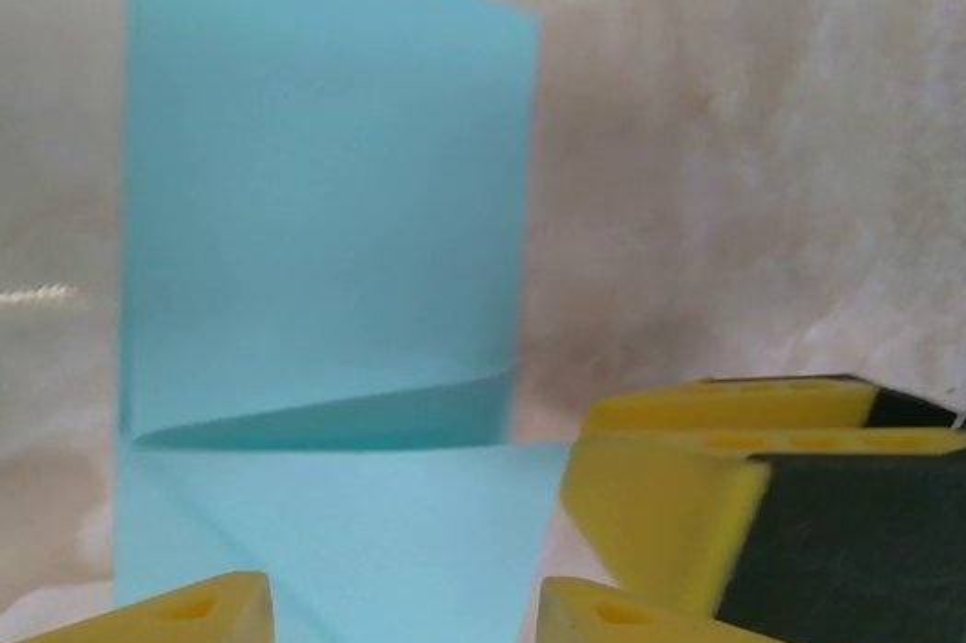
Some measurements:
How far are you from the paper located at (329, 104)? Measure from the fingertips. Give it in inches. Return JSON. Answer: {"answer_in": 3.8}
